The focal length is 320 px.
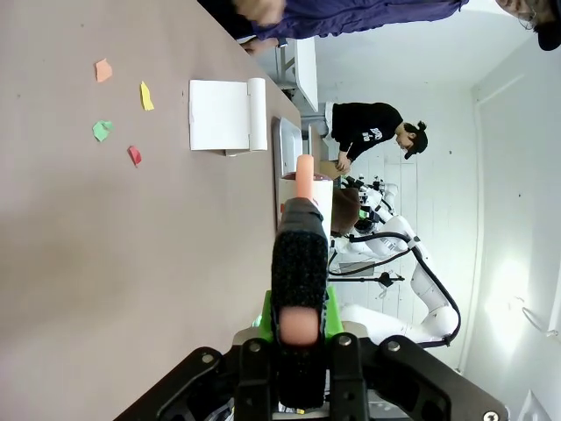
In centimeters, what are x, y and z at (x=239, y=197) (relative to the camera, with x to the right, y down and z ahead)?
(-9.0, -5.6, 60.3)

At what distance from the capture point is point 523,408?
216.3cm

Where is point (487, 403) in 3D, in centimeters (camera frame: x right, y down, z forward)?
(5.6, 4.9, 6.5)

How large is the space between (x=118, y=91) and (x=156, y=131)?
0.08 m

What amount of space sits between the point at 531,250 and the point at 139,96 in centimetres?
344.4

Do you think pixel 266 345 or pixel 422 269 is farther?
pixel 422 269

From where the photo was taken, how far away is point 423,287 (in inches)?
45.22

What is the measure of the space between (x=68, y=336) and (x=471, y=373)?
491.1 cm

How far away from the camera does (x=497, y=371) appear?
2.92m

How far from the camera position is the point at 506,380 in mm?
2675

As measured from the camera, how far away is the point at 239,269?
603 mm

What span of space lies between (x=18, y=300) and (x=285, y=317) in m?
0.21

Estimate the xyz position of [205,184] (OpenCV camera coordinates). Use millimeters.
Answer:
(-124, -65, 469)

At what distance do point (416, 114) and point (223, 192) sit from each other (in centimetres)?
413.1

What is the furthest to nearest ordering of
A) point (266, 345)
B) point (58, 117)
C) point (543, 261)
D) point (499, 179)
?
point (499, 179) → point (543, 261) → point (58, 117) → point (266, 345)

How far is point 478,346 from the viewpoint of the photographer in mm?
3592

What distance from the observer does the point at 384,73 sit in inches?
142.11

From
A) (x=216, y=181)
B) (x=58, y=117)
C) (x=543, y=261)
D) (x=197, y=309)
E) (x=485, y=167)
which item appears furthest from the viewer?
(x=485, y=167)

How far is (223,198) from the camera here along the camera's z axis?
0.53 m

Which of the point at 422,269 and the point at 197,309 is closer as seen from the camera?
the point at 197,309

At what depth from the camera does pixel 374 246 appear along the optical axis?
1.27 m

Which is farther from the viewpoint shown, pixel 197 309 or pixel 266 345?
pixel 197 309

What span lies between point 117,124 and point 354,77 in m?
4.23
